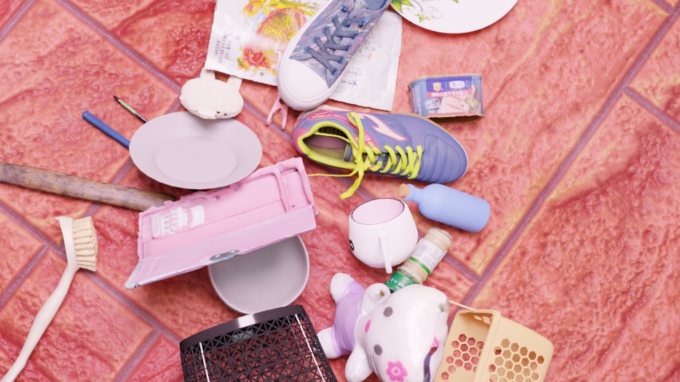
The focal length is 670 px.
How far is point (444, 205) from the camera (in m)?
0.87
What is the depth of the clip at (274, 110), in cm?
93.5
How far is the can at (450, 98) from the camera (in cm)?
92.8
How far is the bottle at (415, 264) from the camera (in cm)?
91.2
